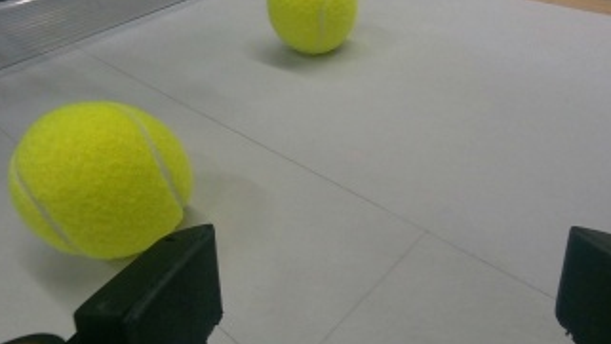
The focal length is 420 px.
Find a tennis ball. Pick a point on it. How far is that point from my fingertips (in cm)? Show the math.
Where the fingertips would meet: at (382, 249), depth: about 11.2 cm
Tennis ball: at (99, 166), depth: about 15.2 cm
Ahead = object depth - fingertip depth = 15.2 - 11.2 = 4.0 cm
Right of the fingertips: about -10.1 cm
Down from the fingertips: about -2.9 cm
Distance = sqrt(ahead^2 + right^2 + down^2) = sqrt(4.0^2 + (-10.1)^2 + (-2.9)^2) = 11.2 cm
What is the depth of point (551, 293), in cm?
16.9
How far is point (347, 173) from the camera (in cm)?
22.6
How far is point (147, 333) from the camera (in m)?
0.07
